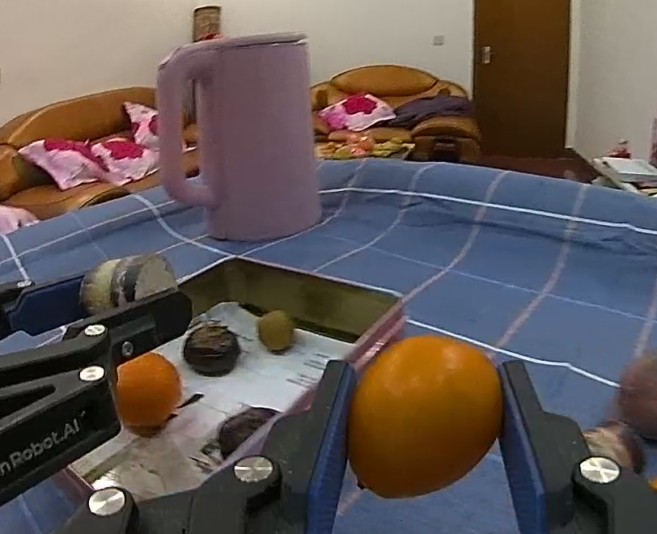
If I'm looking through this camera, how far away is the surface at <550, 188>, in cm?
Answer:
43.2 cm.
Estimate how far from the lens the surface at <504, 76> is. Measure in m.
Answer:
It's roughly 3.979 m from the lens.
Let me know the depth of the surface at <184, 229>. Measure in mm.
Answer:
Roughly 564 mm.
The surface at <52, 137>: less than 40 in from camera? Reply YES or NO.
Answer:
NO
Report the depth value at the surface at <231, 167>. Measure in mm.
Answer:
About 503 mm from the camera.
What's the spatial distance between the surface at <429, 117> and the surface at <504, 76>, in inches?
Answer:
I get 44.5 in.
